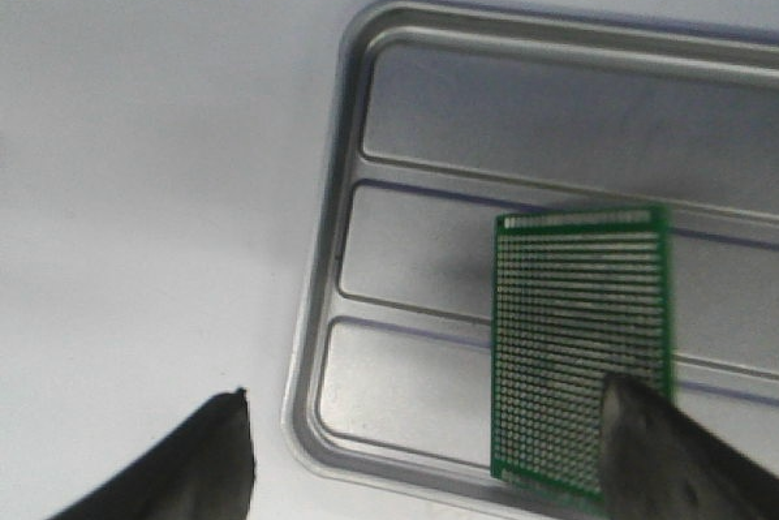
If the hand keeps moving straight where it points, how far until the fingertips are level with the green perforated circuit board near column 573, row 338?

6.4 centimeters.

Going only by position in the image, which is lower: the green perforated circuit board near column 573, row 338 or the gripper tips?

The gripper tips.

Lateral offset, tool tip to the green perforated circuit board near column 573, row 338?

4.4 centimeters to the right.

